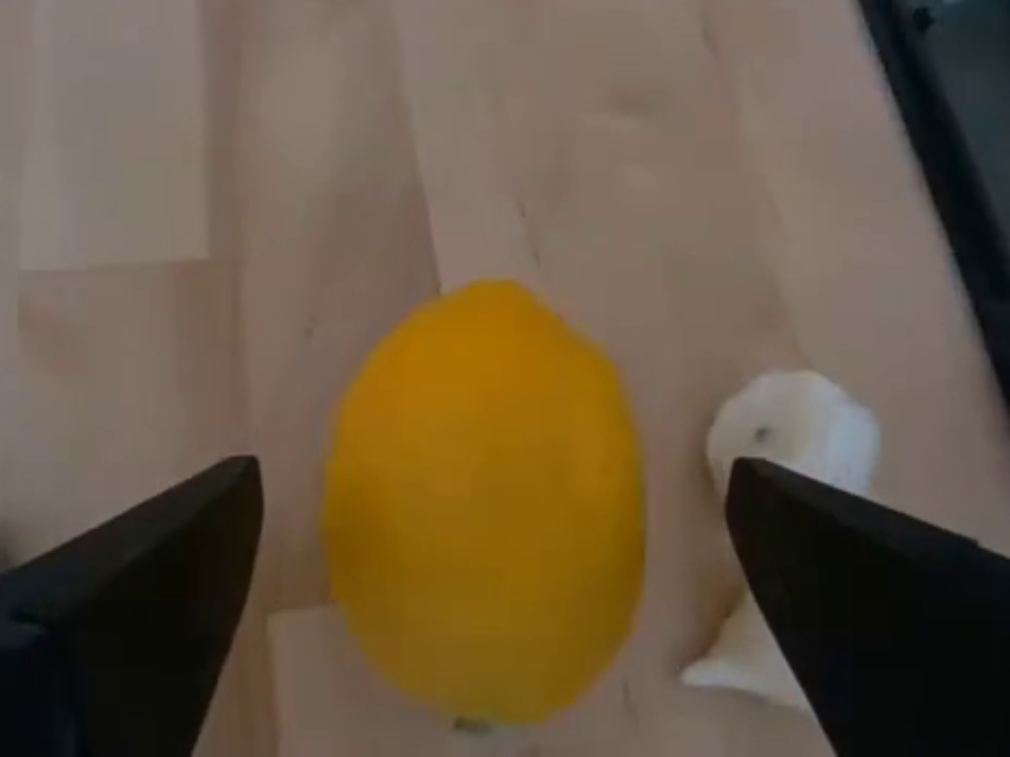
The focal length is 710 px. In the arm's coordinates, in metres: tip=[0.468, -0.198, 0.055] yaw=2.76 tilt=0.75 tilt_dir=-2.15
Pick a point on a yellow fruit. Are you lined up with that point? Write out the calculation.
Yellow fruit: pixel (486, 503)
Where the gripper would land if lowered straight down: (506, 495)
Gap right in the image: about -0.006 m
Gap up in the image: about -0.002 m
Image right, in the arm's axes = (cos(yaw), sin(yaw)) = (cos(2.76), sin(2.76)) = (-0.928, 0.372)
Image up, in the arm's axes = (-sin(yaw), cos(yaw)) = (-0.372, -0.928)
Move = gap right * image right + gap up * image up = -0.006 * (-0.928, 0.372) + (-0.002) * (-0.372, -0.928) = (0.006, 0.000) m
Goal = tip + move = (0.468, -0.198) + (0.006, 0.000) = (0.474, -0.198) m
Distance to move = sqrt(0.006^2 + 0.000^2) = 0.006 m
Lined up (within 0.02 m)? 0.006 < 0.02, so yes
